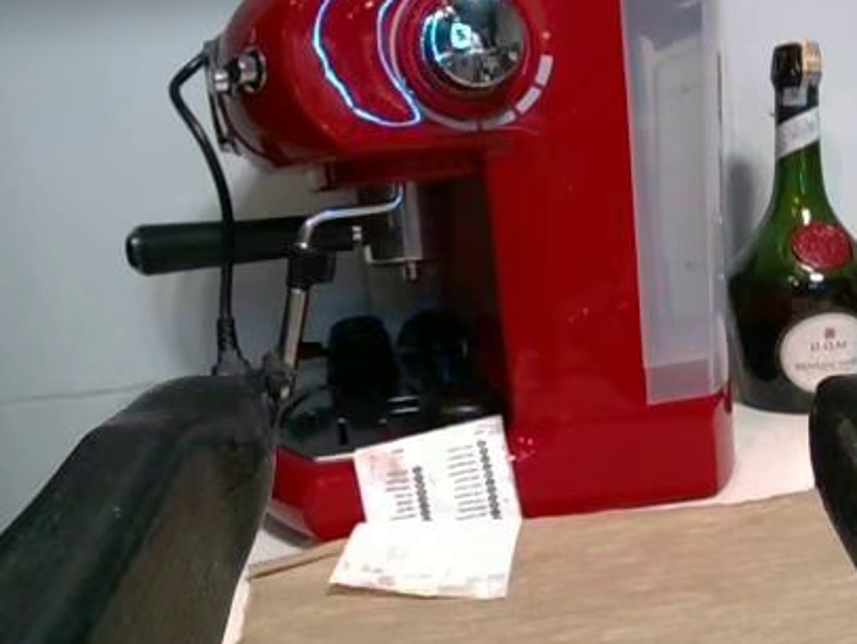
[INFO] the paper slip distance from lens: 0.398 meters
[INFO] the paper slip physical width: 0.075 meters
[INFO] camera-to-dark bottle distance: 0.540 meters
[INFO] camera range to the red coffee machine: 0.404 meters
